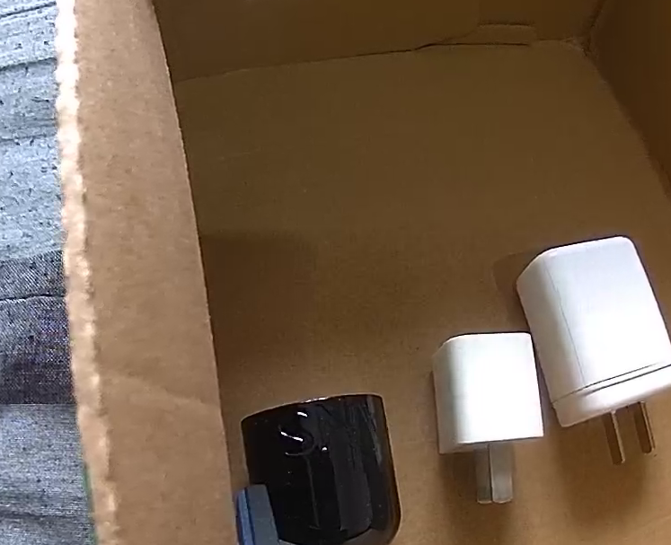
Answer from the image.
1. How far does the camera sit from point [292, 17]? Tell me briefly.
About 196 mm from the camera.
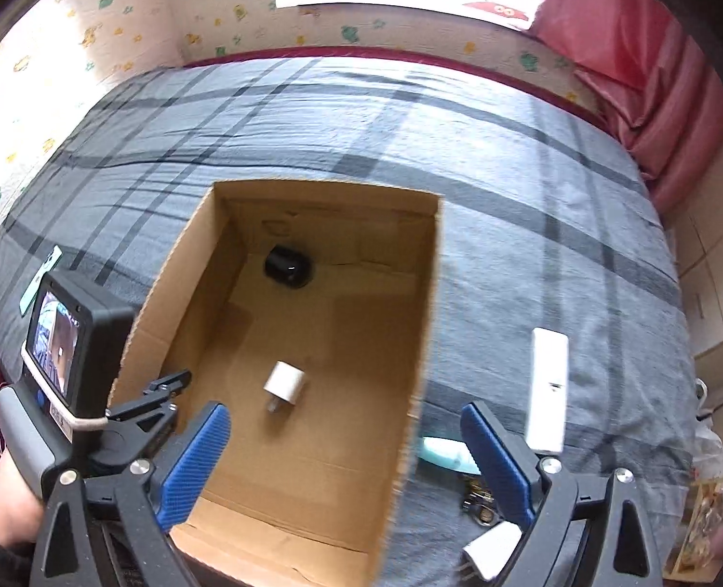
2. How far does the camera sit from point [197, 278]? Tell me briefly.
About 241 mm from the camera.
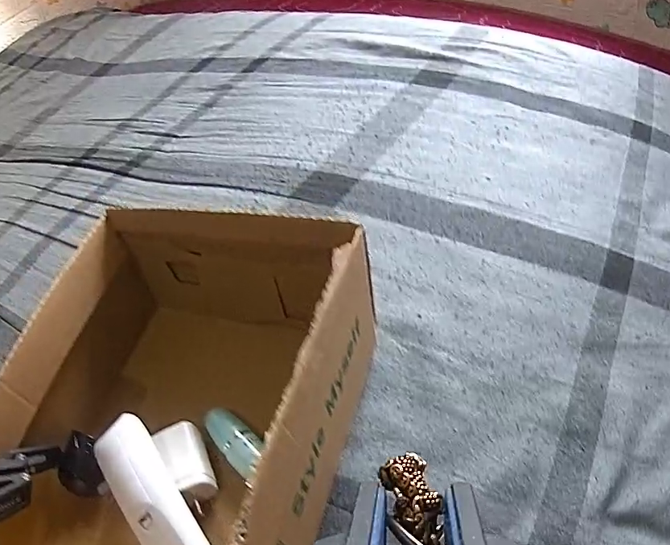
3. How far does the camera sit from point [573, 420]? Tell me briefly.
About 312 mm from the camera.
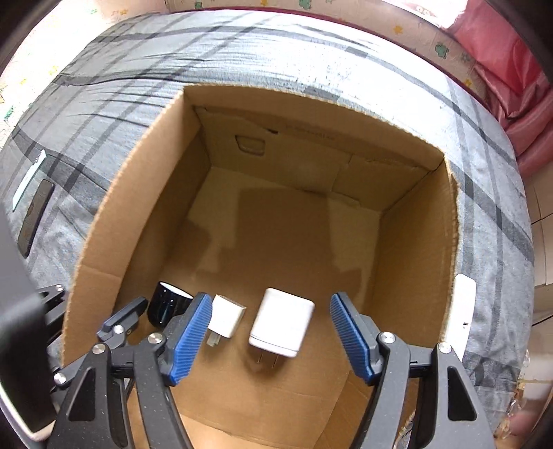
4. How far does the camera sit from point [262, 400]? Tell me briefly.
About 161 mm from the camera.
